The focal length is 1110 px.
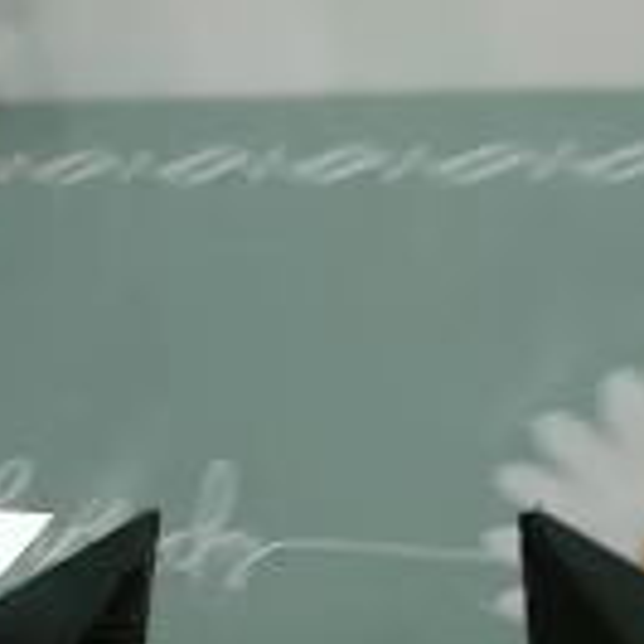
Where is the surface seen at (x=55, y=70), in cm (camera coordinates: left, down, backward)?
(7.2, -6.8, -30.1)

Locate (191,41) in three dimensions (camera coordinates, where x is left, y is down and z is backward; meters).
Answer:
(0.034, -0.074, -0.293)

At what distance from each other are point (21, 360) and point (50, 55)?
88 millimetres

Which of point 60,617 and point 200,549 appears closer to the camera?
point 60,617

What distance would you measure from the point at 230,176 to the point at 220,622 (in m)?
0.135

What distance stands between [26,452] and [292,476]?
3.23 inches

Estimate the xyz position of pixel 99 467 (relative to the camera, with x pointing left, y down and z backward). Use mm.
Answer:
(66, 43, -329)

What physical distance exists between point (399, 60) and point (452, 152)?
27mm

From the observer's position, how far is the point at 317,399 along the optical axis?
1.016ft

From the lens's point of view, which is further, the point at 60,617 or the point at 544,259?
the point at 544,259

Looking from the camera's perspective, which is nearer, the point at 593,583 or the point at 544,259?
the point at 593,583

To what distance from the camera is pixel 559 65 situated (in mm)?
280

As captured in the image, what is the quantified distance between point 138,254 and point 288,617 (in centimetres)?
11.7

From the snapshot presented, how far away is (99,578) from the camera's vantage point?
16.1 cm

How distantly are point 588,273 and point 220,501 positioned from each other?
12.4 cm

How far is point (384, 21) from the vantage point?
0.933 feet

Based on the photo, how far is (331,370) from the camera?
30.7 centimetres

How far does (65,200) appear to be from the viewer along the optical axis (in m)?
0.310

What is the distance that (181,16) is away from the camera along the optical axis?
11.50 inches

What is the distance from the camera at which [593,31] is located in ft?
0.908

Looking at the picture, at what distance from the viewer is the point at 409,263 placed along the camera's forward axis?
0.972ft
